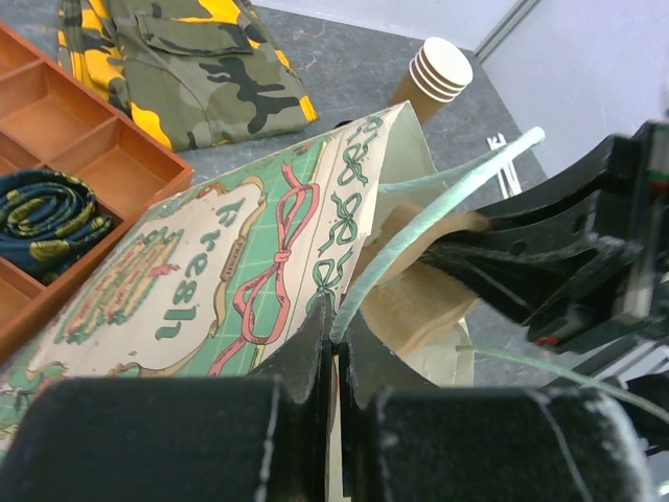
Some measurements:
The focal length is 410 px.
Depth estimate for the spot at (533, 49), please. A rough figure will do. 890 mm
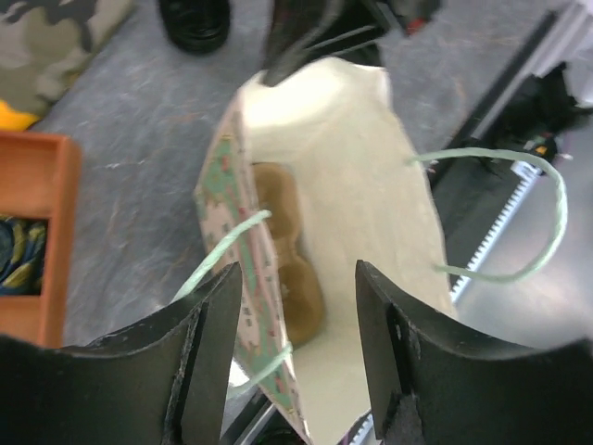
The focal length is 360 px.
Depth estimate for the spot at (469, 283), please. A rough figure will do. 543 mm
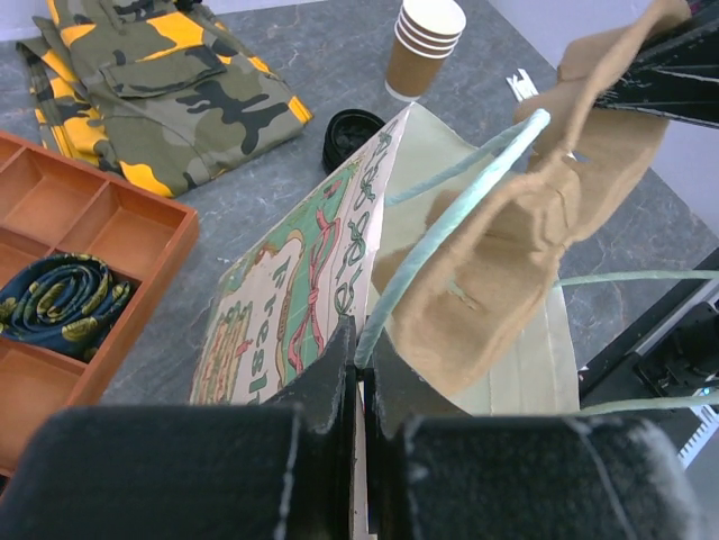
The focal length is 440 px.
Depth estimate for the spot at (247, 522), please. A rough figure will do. 29 mm
